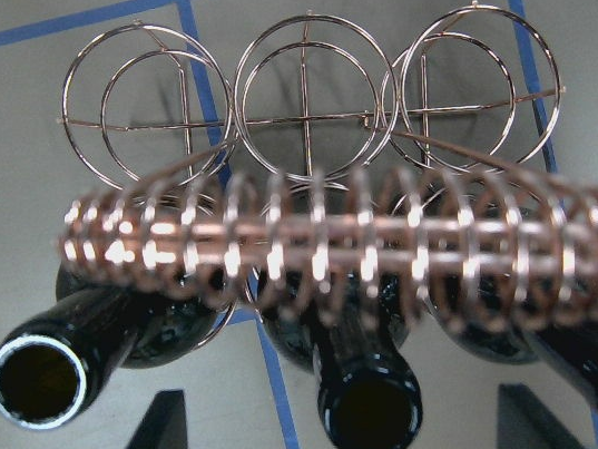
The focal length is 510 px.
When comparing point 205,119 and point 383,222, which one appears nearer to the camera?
point 383,222

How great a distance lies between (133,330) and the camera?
0.167 metres

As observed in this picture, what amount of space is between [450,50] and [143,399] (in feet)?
1.139

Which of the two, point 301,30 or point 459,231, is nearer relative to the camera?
point 459,231

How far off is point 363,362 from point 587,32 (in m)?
0.353

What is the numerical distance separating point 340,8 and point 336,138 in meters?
0.094

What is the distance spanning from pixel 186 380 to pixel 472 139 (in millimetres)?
281

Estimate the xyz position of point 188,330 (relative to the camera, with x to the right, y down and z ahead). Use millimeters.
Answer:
(-47, 45, 222)

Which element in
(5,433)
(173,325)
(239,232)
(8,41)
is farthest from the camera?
(5,433)

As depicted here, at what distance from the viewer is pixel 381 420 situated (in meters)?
0.135

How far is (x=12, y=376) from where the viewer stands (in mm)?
132

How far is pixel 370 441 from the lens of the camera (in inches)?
5.34

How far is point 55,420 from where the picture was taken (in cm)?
13.3

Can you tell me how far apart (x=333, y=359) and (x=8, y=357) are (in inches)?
3.30

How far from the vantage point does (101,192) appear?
375mm

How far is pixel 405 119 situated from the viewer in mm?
371

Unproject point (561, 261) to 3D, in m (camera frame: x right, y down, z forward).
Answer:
(0.064, 0.009, 0.124)

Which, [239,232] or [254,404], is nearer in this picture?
[239,232]

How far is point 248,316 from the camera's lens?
1.277ft

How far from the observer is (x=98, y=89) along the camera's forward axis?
0.370 metres

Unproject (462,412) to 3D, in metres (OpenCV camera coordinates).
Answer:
(0.126, 0.145, 0.401)

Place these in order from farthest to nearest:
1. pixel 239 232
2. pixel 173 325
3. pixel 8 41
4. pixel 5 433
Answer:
pixel 5 433, pixel 8 41, pixel 173 325, pixel 239 232

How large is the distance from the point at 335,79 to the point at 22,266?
0.269 m
